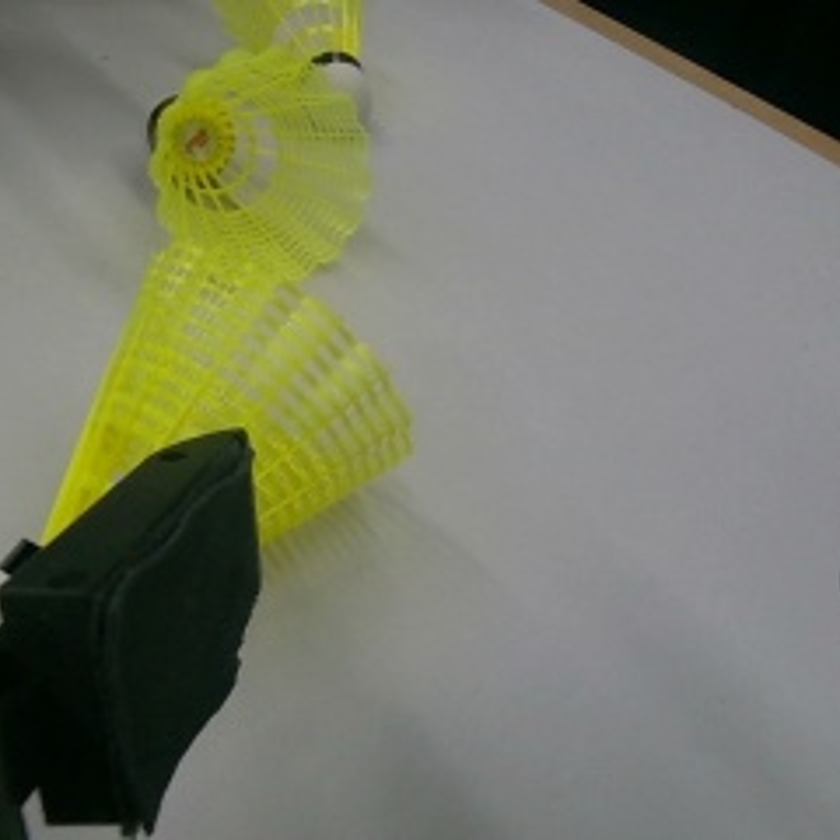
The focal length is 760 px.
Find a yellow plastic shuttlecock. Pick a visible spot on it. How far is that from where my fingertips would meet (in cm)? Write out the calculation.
Where the fingertips would meet: pixel (545, 464), depth: about 11.2 cm
Yellow plastic shuttlecock: pixel (260, 180), depth: about 23.6 cm
Forward = object depth - fingertip depth = 23.6 - 11.2 = 12.4 cm
Right of the fingertips: about -7.8 cm
Down from the fingertips: about -8.1 cm
Total distance = sqrt(forward^2 + right^2 + down^2) = sqrt(12.4^2 + (-7.8)^2 + (-8.1)^2) = 16.7 cm
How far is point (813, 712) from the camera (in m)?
0.164
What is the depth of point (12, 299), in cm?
20.0
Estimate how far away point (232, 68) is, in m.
0.208
